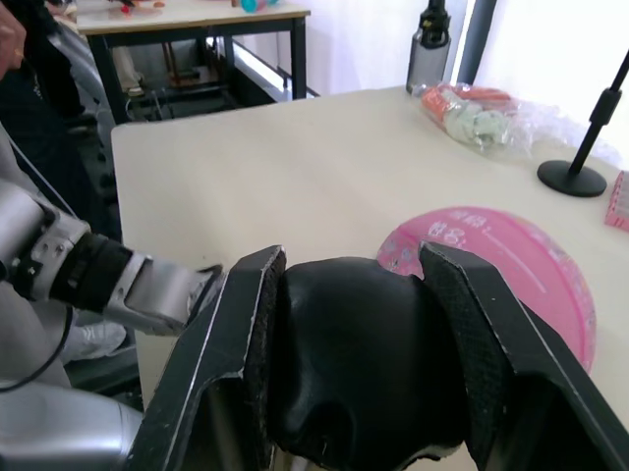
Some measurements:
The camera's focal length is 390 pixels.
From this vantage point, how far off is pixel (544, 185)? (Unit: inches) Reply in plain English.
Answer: Seen from the camera, pixel (544, 185) lies at a depth of 25.2 in.
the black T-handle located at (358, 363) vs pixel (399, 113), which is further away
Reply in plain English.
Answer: As for the black T-handle located at (358, 363) and pixel (399, 113), the farther away is pixel (399, 113).
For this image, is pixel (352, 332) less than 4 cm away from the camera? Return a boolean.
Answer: False
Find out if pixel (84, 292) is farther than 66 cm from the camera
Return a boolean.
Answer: False
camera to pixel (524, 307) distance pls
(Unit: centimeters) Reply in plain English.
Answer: Pixel (524, 307) sits 6.5 cm from the camera.
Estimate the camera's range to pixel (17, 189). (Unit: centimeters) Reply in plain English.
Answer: Seen from the camera, pixel (17, 189) lies at a depth of 29.0 cm.
